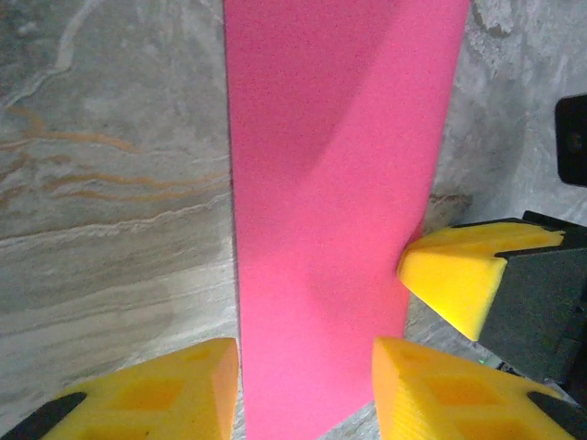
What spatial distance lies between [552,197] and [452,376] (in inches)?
11.09

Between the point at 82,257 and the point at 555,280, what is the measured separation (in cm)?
15.3

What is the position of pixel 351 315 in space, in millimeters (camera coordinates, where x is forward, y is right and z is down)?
(153, 25, 40)

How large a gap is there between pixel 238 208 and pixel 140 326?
39 millimetres

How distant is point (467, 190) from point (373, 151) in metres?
0.08

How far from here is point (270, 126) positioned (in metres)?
0.10

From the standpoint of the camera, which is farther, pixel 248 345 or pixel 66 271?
pixel 248 345

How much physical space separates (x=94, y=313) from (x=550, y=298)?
0.497 feet

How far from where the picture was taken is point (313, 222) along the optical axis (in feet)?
0.39

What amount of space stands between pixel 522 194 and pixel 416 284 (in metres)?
0.14

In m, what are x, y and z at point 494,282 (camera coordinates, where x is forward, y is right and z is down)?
(0.132, 0.074, 0.023)

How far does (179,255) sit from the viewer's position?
0.302 feet

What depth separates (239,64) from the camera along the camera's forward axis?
0.09 metres

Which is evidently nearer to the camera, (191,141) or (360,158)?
(191,141)

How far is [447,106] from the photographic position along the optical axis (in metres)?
0.14

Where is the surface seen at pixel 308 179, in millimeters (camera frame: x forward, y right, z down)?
(111, 5, -12)

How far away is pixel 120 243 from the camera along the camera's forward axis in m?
0.08

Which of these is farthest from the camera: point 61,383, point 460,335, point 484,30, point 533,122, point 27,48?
point 460,335

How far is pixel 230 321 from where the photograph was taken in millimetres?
111

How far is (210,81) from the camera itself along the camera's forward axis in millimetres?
82

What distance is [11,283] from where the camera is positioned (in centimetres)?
7.1

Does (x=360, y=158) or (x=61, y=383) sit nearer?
(x=61, y=383)

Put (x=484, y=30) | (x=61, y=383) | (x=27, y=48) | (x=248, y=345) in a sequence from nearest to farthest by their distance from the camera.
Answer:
1. (x=27, y=48)
2. (x=61, y=383)
3. (x=248, y=345)
4. (x=484, y=30)
